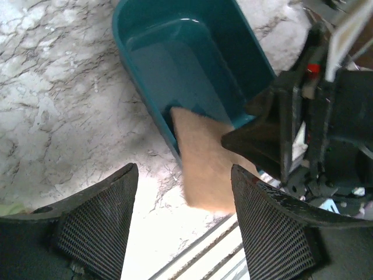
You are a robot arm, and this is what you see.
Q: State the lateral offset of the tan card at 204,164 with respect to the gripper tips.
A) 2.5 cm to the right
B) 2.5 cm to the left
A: A) 2.5 cm to the right
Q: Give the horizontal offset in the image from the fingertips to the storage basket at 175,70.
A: 0.8 cm to the left
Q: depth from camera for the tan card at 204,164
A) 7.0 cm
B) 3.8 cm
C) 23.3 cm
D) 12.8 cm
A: C) 23.3 cm
